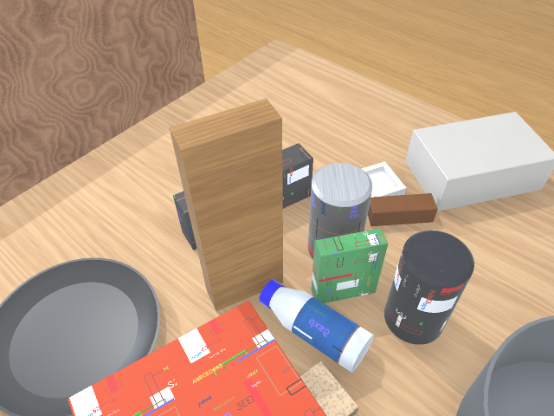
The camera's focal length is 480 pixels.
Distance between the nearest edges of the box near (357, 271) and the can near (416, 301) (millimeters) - 18 mm
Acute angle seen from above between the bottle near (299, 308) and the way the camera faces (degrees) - 52 degrees
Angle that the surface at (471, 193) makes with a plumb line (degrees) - 0 degrees
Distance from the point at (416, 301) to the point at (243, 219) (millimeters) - 183 mm
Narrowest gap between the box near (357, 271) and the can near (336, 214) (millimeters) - 18 mm
